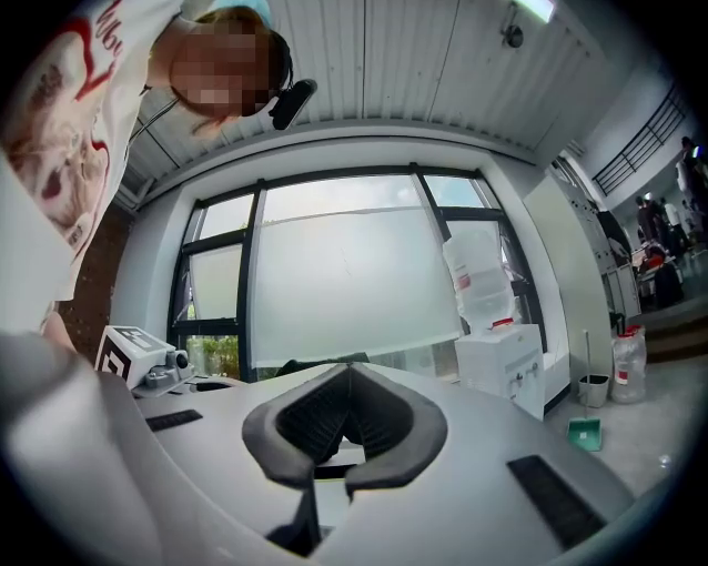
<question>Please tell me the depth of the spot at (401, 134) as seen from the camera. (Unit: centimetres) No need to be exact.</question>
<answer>138cm</answer>
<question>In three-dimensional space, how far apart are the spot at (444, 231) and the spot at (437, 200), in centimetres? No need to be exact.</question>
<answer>49cm</answer>
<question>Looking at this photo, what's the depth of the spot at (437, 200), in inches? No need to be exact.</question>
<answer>64in</answer>
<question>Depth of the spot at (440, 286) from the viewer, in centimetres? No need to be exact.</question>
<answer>133cm</answer>
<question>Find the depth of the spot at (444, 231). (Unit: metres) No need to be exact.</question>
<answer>1.41m</answer>
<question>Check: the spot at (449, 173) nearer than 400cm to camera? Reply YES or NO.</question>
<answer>YES</answer>
